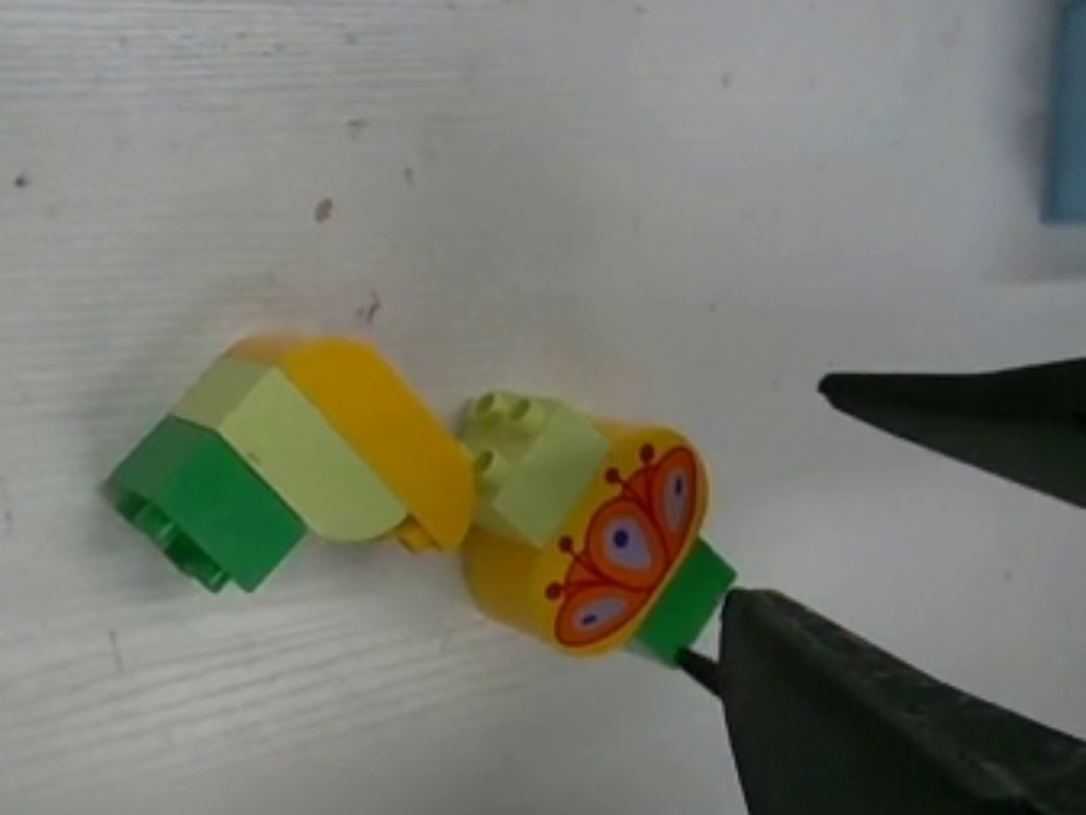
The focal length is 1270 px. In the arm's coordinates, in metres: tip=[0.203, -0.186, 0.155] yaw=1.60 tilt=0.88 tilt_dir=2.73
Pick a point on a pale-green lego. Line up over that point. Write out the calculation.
Pale-green lego: at (539, 449)
Spot straight below the gripper: (54, 489)
Error right in the image ≈ 0.107 m
Error up in the image ≈ 0.006 m
Image right, in the arm's axes = (cos(yaw), sin(yaw)) = (cos(1.60), sin(1.60)) = (-0.029, 1.000)
Image up, in the arm's axes = (-sin(yaw), cos(yaw)) = (-1.000, -0.029)
Move = error right · image right + error up · image up = 0.107 · (-0.029, 1.000) + 0.006 · (-1.000, -0.029) = (-0.009, 0.107) m
Target = tip + move = (0.203, -0.186) + (-0.009, 0.107) = (0.194, -0.079) m
Distance to move = √((-0.009)² + 0.107²) = 0.107 m
Lined up to begin with (within 0.02 m)? 0.107 ≥ 0.02, so no
